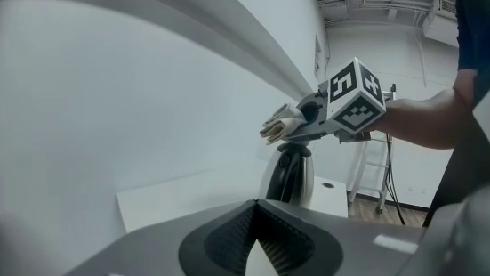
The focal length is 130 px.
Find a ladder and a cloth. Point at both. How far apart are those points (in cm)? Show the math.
Ladder: at (377, 165), depth ~ 165.3 cm
Cloth: at (288, 117), depth ~ 25.4 cm
Offset in the image plane ~ 184.1 cm
Depth offset = 165.3 - 25.4 = 139.9 cm
Total distance = sqrt(offset in the image plane**2 + depth offset**2) = sqrt(184.1**2 + 139.9**2) = 231.2 cm
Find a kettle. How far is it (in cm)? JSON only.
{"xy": [288, 175], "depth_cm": 25.4}
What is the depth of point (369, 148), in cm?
173.4
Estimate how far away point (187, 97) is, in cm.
45.0
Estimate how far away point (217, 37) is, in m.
0.481
